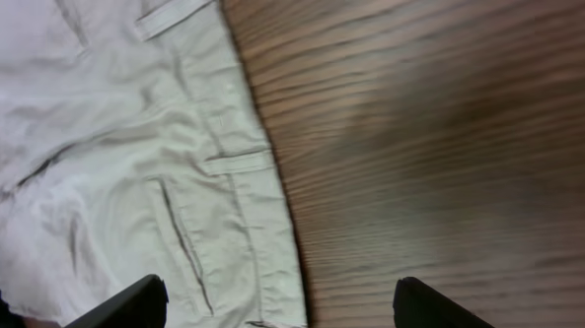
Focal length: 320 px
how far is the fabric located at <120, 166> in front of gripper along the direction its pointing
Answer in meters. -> 0.192
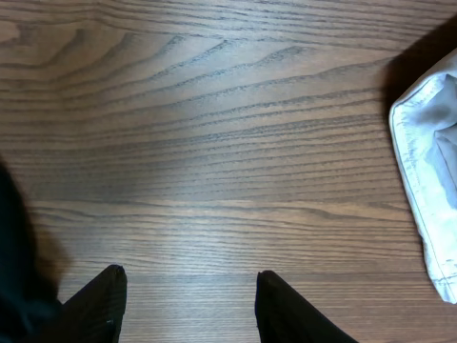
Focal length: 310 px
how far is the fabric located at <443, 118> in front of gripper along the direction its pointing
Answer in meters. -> 0.158
